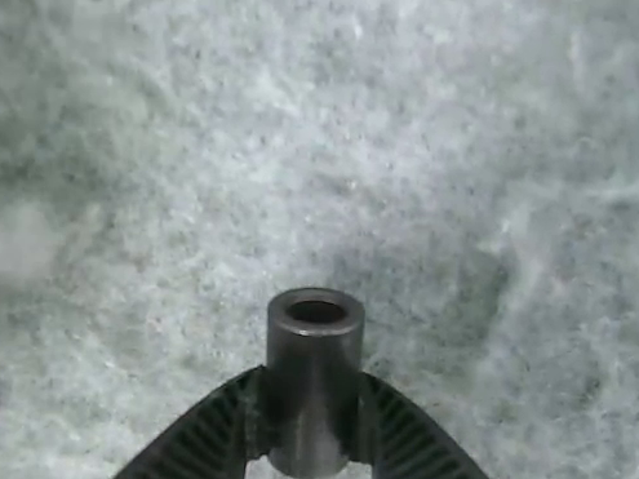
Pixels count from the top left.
Operator: Quick check: width of the dark cylindrical metal sleeve? Use a full sentence.
Robot: The width across the dark cylindrical metal sleeve works out to 1.9 centimetres.
Operator: What's the distance to the dark cylindrical metal sleeve from the camera position? Use a full sentence.
Robot: The distance from the camera to the dark cylindrical metal sleeve is 12.2 centimetres.
Operator: What is the true length of the dark cylindrical metal sleeve, not its size in pixels? Use a full sentence.
Robot: Tip to tip, the dark cylindrical metal sleeve measures about 3.9 centimetres.
